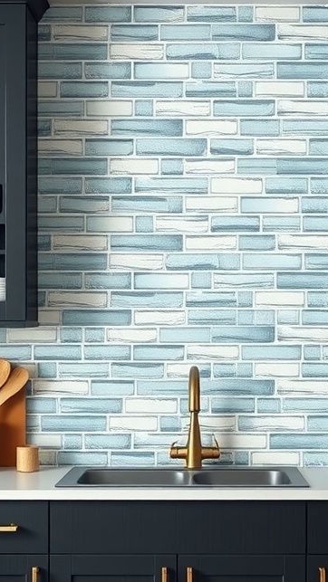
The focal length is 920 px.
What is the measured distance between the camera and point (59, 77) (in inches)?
134

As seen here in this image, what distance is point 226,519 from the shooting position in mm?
2848

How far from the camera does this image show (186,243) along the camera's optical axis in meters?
3.39

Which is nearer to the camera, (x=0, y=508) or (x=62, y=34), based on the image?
(x=0, y=508)

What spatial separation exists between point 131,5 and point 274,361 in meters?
1.40

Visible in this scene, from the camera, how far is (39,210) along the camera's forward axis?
340cm

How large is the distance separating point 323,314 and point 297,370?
226 mm

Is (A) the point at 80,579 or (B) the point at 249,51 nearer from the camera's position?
(A) the point at 80,579

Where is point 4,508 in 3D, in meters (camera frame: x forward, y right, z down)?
(2.85, -0.50, 0.68)

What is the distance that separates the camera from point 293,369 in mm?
3378

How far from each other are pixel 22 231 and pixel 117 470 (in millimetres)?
920

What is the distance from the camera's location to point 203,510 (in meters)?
2.85

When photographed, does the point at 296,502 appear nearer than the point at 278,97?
Yes

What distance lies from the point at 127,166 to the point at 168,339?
25.9 inches

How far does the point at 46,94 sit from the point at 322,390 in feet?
4.88

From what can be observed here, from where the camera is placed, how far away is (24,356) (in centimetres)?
339

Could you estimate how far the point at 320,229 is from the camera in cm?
339

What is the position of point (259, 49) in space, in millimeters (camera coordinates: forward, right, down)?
(3408, 349, -883)

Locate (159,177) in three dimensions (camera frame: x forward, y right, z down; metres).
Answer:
(3.40, -0.02, -0.42)

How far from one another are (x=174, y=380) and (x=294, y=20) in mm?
1390

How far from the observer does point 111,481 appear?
10.7 feet
